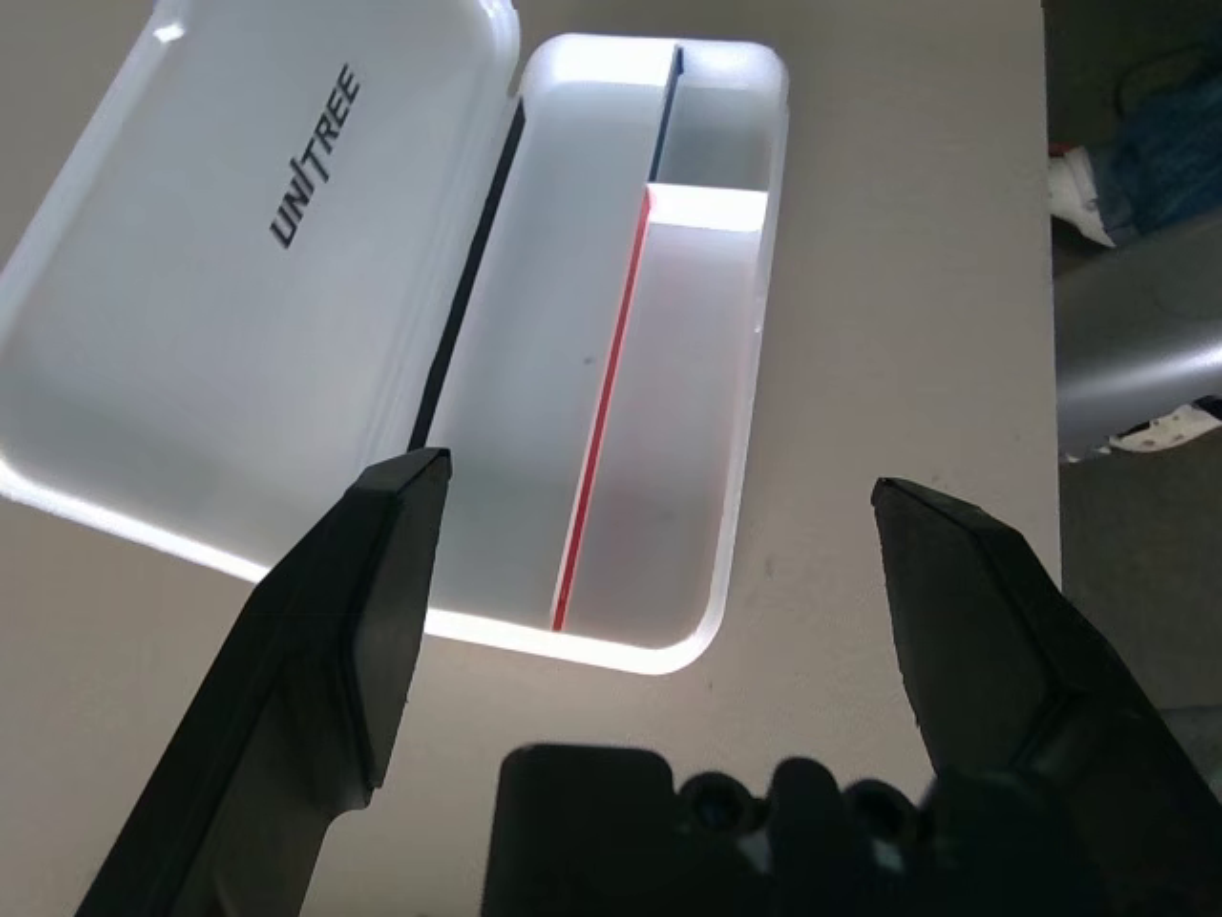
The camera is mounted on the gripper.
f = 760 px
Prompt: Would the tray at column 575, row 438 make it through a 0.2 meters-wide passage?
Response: yes

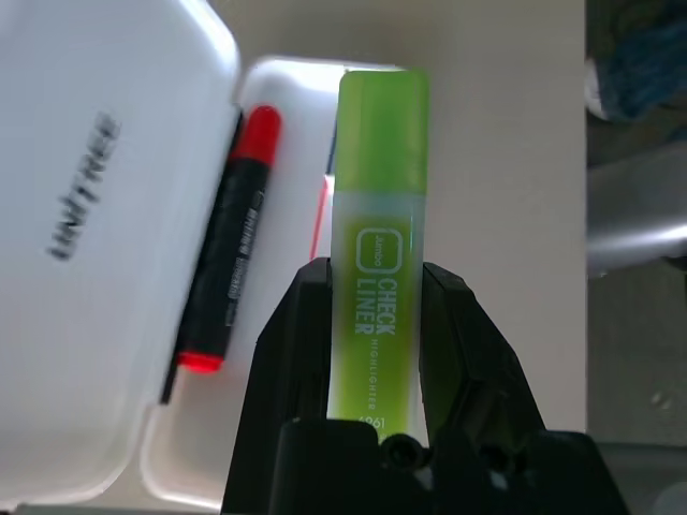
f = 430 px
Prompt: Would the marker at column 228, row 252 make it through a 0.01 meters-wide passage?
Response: no

